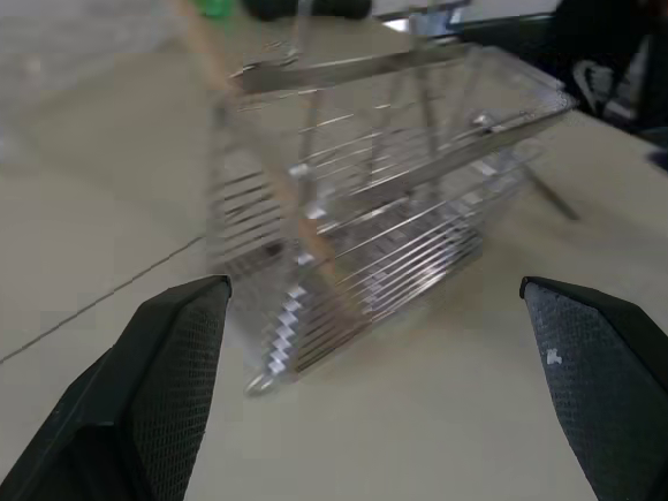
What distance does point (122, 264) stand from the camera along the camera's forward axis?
0.921ft

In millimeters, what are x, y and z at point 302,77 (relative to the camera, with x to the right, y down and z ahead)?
(-15, -83, 220)

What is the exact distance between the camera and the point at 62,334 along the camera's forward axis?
243mm

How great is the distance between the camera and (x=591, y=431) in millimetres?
76

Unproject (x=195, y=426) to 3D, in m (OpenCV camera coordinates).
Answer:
(-0.024, 0.031, 0.079)

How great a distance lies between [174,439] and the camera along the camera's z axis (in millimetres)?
70

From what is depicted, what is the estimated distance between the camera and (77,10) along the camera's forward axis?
45.0 cm

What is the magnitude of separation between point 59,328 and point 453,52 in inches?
10.82

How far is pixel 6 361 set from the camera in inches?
8.91

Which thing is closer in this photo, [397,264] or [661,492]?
[661,492]

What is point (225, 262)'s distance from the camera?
0.959 feet

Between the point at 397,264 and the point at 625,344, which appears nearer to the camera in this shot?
the point at 625,344

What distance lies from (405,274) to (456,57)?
14.1cm

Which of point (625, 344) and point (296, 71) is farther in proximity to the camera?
point (296, 71)

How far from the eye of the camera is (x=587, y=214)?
42.6cm

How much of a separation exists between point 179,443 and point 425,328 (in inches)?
9.21

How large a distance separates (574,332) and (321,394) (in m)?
0.18

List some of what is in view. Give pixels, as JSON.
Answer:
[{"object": "basket", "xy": [393, 199]}]
